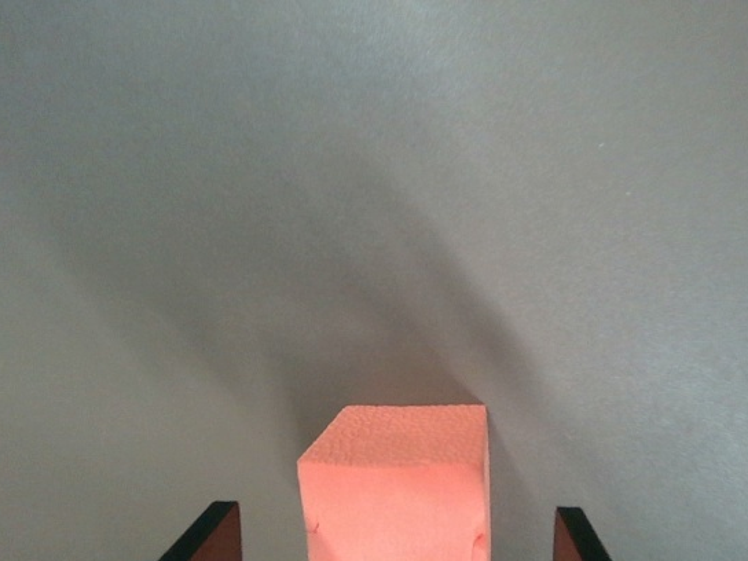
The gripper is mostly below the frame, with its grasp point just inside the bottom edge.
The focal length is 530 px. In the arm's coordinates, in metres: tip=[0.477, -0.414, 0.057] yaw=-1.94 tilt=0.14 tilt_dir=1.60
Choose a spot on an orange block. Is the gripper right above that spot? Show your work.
Orange block: pixel (398, 530)
Where the gripper would land: (398, 537)
Error right in the picture ≈ 0.001 m
Error up in the picture ≈ 0.006 m
Picture right, in the arm's axes = (cos(yaw), sin(yaw)) = (cos(-1.94), sin(-1.94)) = (-0.361, -0.933)
Picture up, in the arm's axes = (-sin(yaw), cos(yaw)) = (0.933, -0.361)
Move = error right · picture right + error up · picture up = 0.001 · (-0.361, -0.933) + 0.006 · (0.933, -0.361) = (0.005, -0.003) m
Goal = tip + move = (0.477, -0.414) + (0.005, -0.003) = (0.482, -0.417) m
Length of the move = √(0.005² + (-0.003)²) = 0.006 m
Lined up (within 0.02 m)? 0.006 < 0.02, so yes
